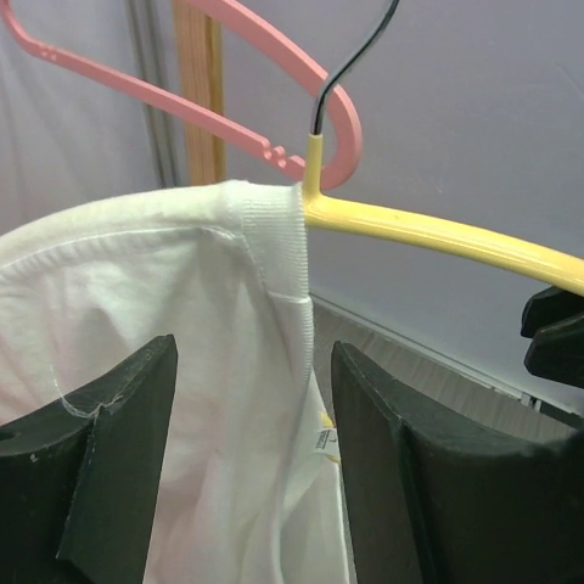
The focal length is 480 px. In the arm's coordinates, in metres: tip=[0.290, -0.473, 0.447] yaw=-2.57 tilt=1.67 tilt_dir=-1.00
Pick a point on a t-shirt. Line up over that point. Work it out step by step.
T-shirt: pixel (35, 315)
Spot straight below the gripper: (252, 352)
Error right in the picture: about -0.079 m
Error up in the picture: about 0.021 m
Picture right, in the arm's axes = (cos(yaw), sin(yaw)) = (cos(-2.57), sin(-2.57)) = (-0.841, -0.541)
Picture up, in the arm's axes = (-sin(yaw), cos(yaw)) = (0.541, -0.841)
Move = error right * picture right + error up * picture up = -0.079 * (-0.841, -0.541) + 0.021 * (0.541, -0.841) = (0.078, 0.025) m
Goal = tip + move = (0.290, -0.473) + (0.078, 0.025) = (0.368, -0.448) m
Distance to move = sqrt(0.078^2 + 0.025^2) = 0.082 m
Already lined up (within 0.02 m)? 0.082 >= 0.02, so no
